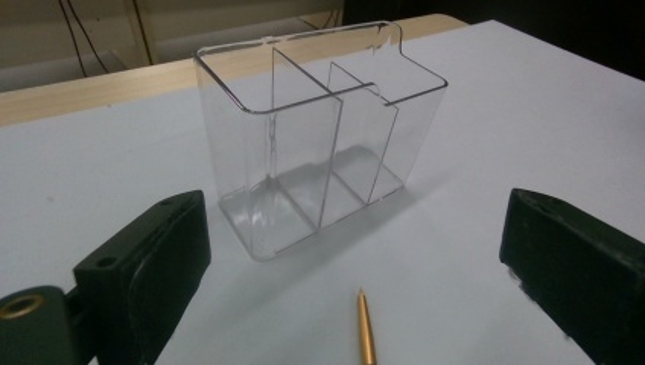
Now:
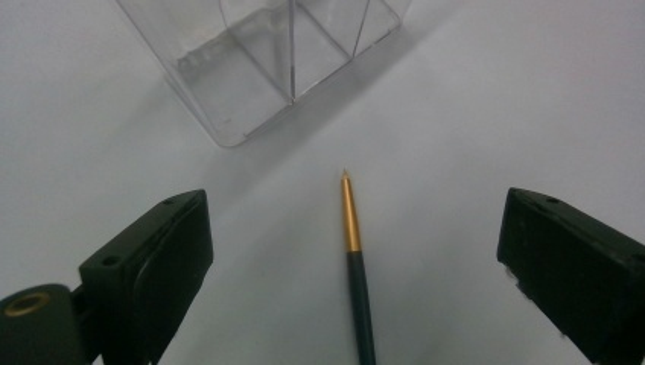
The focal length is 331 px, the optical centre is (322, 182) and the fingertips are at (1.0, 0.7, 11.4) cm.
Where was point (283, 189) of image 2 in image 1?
[304, 300]
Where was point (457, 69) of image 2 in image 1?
[451, 220]
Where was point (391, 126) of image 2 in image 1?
[400, 258]
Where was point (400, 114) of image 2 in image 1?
[407, 250]
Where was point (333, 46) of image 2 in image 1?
[352, 195]
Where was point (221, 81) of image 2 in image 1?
[262, 210]
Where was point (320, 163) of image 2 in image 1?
[338, 281]
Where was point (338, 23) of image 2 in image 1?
[357, 181]
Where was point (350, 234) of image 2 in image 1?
[366, 347]
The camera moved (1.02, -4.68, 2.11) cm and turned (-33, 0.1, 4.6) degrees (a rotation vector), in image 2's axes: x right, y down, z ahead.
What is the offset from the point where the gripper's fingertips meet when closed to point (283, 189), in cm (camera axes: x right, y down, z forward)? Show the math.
Same point in image 1: (304, 300)
Lens distortion: small
Corrected for the turn = (304, 300) rotated by (33, -0.1, -4.6) degrees = (306, 105)
Parallax in y = 105 - 189 = -84 px
Pixels from centre = 105 - 182 = -77 px
Depth = (focal length * move down - pixels from centre * move ahead) / parallax = (331 * (-4.68) - (-77) * 2.11) / (-84) = (-1549.08 - (-162.47)) / (-84) = -1386.61 / (-84) = 16.5 cm
Right of the camera = (x - centre x) * depth / focal length = (283 - 322) * 16.5 / 331 = -1.9 cm
Down from the camera = (y - centre y) * depth / focal length = (189 - 182) * 16.5 / 331 = 0.3 cm
Offset = (right, down, depth) - fingertips = (-1.9, 0.3, 16.5) - (1.0, 0.7, 11.4) = (-2.9, -0.4, 5.1) cm
Would the fingertips close on that exact spot? no
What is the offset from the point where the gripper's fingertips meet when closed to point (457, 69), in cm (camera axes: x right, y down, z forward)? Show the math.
Same point in image 1: (451, 220)
Lens distortion: small
Corrected for the turn = (451, 220) rotated by (33, -0.1, -4.6) degrees = (460, 5)
Parallax in y = 5 - 69 = -64 px
Pixels from centre = 5 - 182 = -177 px
Depth = (focal length * move down - pixels from centre * move ahead) / parallax = (331 * (-4.68) - (-177) * 2.11) / (-64) = (-1549.08 - (-373.47)) / (-64) = -1175.61 / (-64) = 18.4 cm
Right of the camera = (x - centre x) * depth / focal length = (457 - 322) * 18.4 / 331 = 7.5 cm
Down from the camera = (y - centre y) * depth / focal length = (69 - 182) * 18.4 / 331 = -6.3 cm
Offset = (right, down, depth) - fingertips = (7.5, -6.3, 18.4) - (1.0, 0.7, 11.4) = (6.5, -7.0, 7.0) cm
Would the fingertips close on that exact spot? no
